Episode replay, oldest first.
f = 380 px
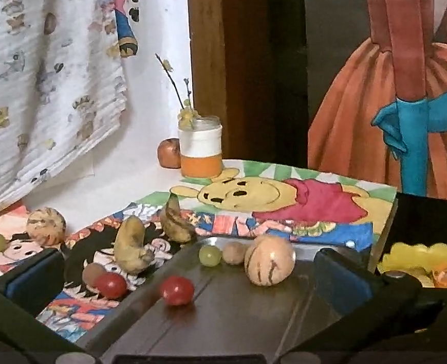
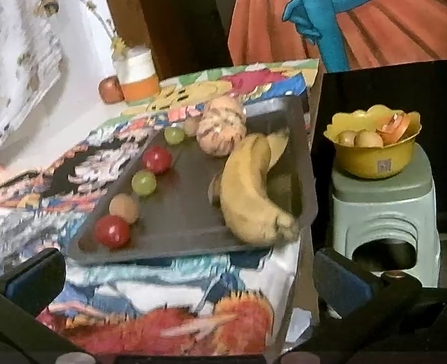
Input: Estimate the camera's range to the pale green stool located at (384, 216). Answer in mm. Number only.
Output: 764
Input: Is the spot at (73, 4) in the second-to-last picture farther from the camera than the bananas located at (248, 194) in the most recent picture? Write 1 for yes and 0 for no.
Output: 1
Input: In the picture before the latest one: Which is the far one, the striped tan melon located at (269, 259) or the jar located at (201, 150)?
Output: jar
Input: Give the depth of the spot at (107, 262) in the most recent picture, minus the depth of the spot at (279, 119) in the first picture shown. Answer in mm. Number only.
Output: -652
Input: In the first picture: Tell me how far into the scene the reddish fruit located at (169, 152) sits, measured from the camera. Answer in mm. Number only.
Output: 760
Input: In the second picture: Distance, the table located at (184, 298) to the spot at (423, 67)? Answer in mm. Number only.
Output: 896
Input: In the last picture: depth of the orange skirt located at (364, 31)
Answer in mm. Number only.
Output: 855
